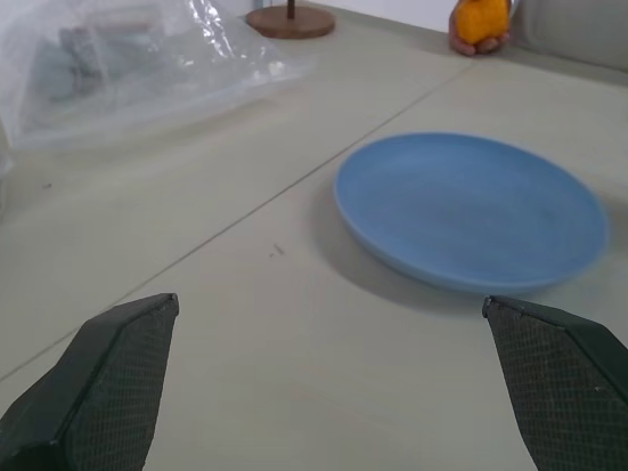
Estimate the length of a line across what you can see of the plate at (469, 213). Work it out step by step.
Actual size ≈ 17.9 cm
Edges: (336, 180), (606, 248)
Size in pixels = √((606 - 336)² + (248 - 180)²) = 278 px
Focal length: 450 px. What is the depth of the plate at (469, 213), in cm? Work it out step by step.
Distance from the camera = focal length × actual size / size in pixels = 450 × 17.9 / 278 = 29.0 cm
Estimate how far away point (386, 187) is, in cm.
34.9
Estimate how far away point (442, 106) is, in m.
0.495
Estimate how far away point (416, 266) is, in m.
0.266
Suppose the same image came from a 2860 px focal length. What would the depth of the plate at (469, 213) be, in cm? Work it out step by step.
Distance from the camera = focal length × actual size / size in pixels = 2860 × 17.9 / 278 = 184.2 cm
